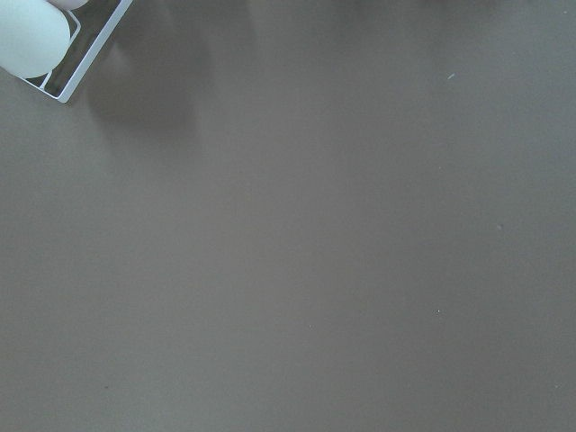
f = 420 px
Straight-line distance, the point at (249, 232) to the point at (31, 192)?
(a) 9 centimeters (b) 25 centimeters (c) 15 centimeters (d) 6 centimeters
b
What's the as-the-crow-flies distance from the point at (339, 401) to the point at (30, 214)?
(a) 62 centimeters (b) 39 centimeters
b
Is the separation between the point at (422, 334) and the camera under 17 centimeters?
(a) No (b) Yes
a
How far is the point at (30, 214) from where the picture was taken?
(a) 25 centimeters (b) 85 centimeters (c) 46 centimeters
c
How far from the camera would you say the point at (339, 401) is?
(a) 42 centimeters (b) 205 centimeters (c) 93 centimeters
a
